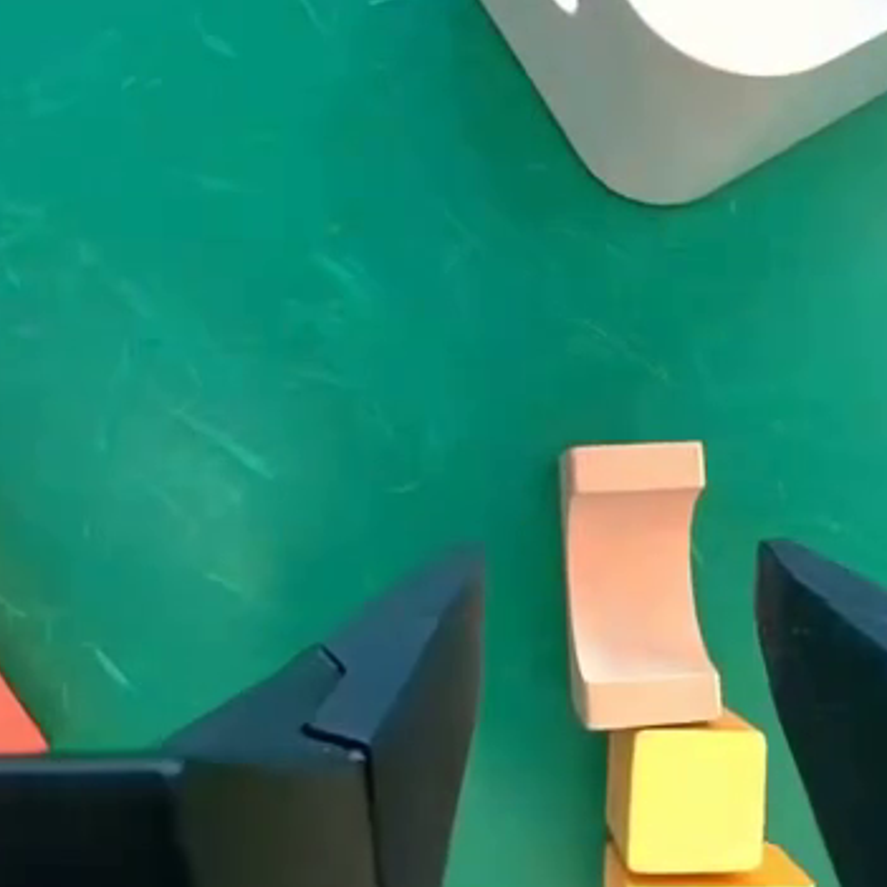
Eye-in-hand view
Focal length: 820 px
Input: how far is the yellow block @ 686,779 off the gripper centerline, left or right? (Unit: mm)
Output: 16 millimeters right.
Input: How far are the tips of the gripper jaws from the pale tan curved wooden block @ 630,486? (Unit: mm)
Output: About 76 millimeters.
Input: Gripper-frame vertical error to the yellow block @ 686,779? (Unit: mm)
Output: 73 millimeters down.
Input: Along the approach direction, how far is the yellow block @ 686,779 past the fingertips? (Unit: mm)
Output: About 42 millimeters.
